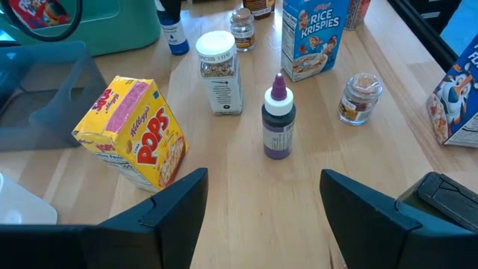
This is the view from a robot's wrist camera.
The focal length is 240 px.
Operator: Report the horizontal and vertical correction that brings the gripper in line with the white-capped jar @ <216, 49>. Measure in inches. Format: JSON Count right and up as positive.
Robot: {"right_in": -1.5, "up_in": 2.2}
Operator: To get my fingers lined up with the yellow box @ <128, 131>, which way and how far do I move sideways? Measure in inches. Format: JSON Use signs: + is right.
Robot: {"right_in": -4.2}
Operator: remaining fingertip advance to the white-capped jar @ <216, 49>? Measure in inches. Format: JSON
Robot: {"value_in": 7.4}
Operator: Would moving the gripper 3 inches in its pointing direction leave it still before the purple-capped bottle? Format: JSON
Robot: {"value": true}
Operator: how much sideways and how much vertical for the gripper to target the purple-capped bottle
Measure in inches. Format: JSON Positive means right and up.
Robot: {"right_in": 1.0, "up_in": 0.1}
